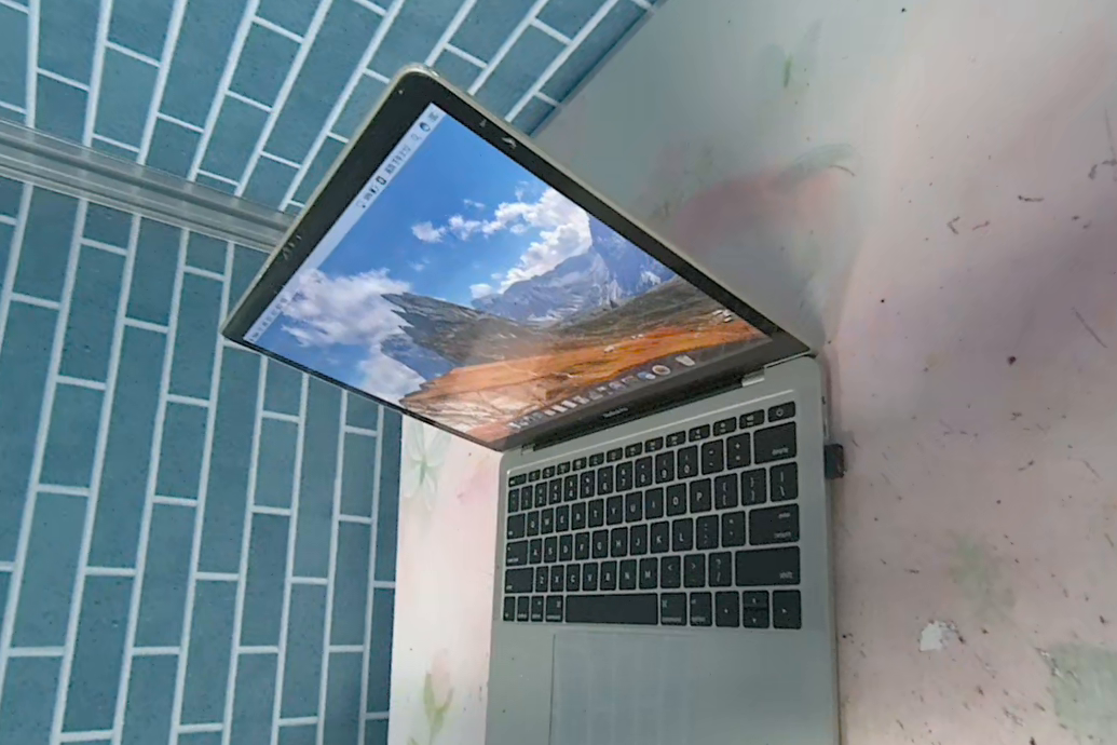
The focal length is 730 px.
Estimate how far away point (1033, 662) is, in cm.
26.4
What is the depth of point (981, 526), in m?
0.28
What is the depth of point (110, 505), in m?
0.63
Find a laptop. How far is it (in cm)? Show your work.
Position in the image: (460, 285)
Endpoints: (264, 269), (835, 691)
Size in the image = sqrt((835 - 264)^2 + (691 - 269)^2) = 710 px
Actual size ≈ 33.4 cm
Depth = focal length * actual size / size in the image = 730 * 33.4 / 710 = 34.3 cm
